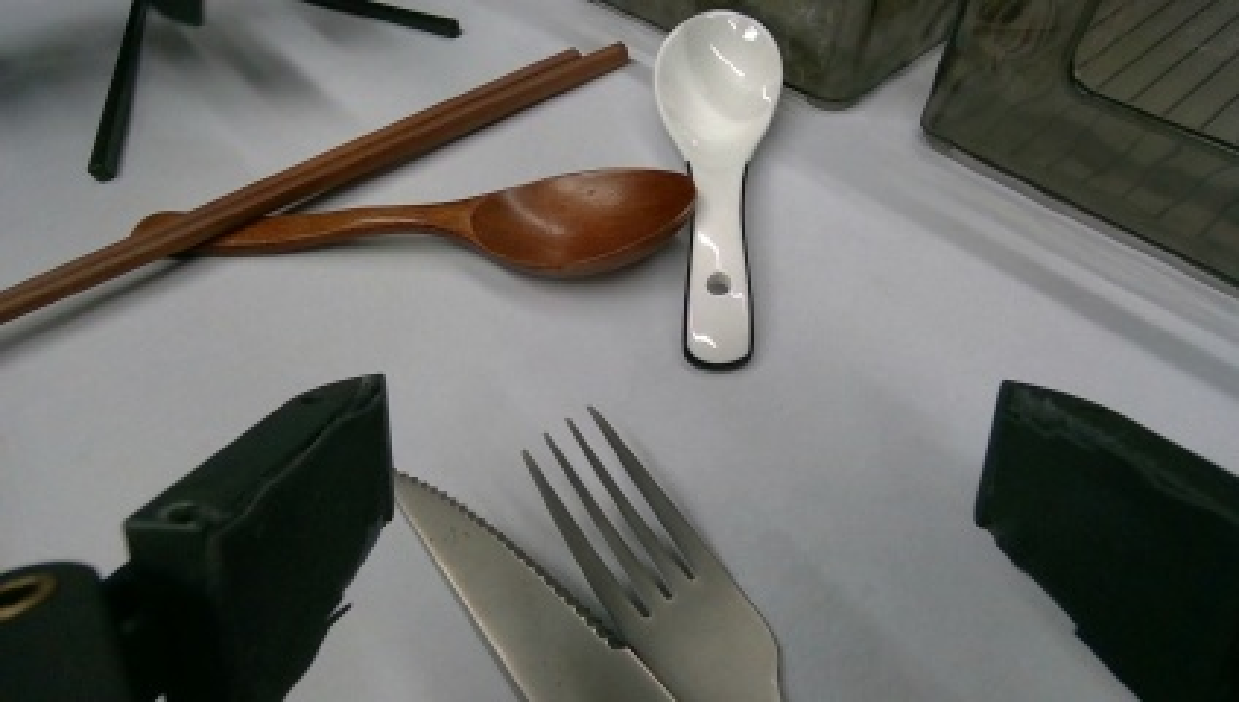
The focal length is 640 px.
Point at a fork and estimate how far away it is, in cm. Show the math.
Pixel: (685, 618)
Endpoints: (606, 610), (701, 537)
Apparent size = sqrt((701 - 606)**2 + (610 - 537)**2) = 120 px
Actual size ~ 2.4 cm
Depth = focal length * actual size / apparent size = 640 * 2.4 / 120 = 12.8 cm
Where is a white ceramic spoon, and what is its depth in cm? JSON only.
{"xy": [720, 59], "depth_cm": 21.3}
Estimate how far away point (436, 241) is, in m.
0.20
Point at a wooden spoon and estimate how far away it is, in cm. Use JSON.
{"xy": [571, 226], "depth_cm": 17.5}
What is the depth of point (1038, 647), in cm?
11.3
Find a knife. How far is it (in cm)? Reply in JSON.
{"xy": [565, 662], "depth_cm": 11.7}
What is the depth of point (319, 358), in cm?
17.3
